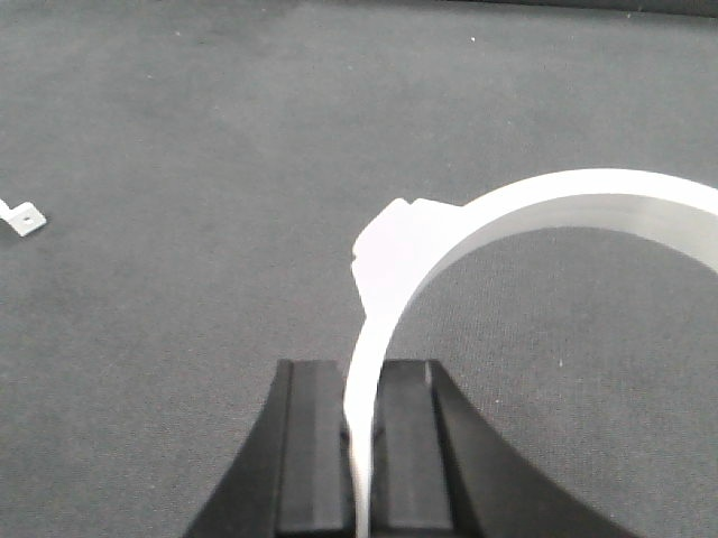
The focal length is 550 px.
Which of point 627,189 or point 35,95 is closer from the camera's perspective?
point 627,189

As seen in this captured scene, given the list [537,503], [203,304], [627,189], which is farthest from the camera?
[203,304]

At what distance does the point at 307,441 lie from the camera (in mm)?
89

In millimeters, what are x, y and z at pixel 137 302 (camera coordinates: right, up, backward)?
(-173, -40, -437)

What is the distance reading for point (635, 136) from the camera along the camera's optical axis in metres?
0.552

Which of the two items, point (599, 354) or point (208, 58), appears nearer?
point (599, 354)

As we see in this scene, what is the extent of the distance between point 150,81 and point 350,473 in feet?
2.280

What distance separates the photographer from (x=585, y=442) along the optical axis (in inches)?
13.29

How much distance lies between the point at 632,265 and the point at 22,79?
732 millimetres

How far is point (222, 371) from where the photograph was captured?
0.389m

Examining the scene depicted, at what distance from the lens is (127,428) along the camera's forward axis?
362 mm

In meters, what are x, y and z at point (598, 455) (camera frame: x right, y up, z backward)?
(0.141, -0.121, -0.332)

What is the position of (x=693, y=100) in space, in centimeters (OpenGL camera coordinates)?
(35.0, 15.8, -58.9)

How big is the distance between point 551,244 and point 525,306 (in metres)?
0.071

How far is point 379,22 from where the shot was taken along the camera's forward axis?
2.521 ft

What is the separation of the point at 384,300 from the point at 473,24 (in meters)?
0.713

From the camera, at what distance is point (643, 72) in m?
0.633

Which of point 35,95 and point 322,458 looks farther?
point 35,95

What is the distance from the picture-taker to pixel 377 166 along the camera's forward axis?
0.545 m

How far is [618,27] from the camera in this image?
0.713 m

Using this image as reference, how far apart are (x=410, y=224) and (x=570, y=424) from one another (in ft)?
0.867

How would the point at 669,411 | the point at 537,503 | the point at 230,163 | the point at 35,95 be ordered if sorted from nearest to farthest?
the point at 537,503, the point at 669,411, the point at 230,163, the point at 35,95

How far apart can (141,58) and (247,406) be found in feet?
1.799
